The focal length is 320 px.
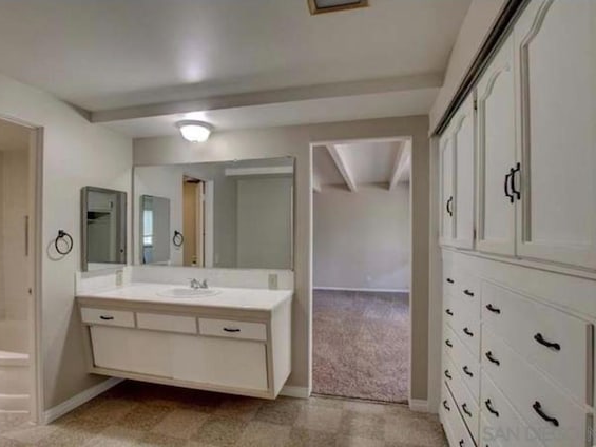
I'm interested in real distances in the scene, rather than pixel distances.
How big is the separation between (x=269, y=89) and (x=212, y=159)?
3.10 ft

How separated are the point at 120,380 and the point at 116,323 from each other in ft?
2.71

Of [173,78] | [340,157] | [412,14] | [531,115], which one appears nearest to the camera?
[531,115]

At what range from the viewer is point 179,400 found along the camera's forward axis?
256cm

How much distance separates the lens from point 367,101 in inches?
87.3

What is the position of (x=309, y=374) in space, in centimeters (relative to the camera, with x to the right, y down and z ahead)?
(9, 124, 262)

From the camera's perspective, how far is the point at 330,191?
7.34 m

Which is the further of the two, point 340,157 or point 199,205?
point 340,157

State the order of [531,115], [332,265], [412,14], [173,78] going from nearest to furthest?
[531,115], [412,14], [173,78], [332,265]

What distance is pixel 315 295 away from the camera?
669 centimetres

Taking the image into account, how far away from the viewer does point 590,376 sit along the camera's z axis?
0.73 metres

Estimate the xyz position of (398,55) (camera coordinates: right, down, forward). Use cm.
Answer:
(57, -96, 183)

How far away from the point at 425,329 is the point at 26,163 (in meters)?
4.24

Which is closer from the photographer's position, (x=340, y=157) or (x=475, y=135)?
(x=475, y=135)

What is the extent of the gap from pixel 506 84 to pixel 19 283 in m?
4.52

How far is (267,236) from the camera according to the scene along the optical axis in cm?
274

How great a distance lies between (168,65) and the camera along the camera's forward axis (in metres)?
1.93

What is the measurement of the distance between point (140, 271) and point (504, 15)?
3.14 meters

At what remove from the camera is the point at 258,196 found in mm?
2795

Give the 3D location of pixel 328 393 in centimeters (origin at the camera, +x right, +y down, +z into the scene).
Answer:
(25, 141, 266)

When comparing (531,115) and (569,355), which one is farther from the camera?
(531,115)

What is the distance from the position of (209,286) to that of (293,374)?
103cm

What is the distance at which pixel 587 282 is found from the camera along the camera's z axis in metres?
0.74
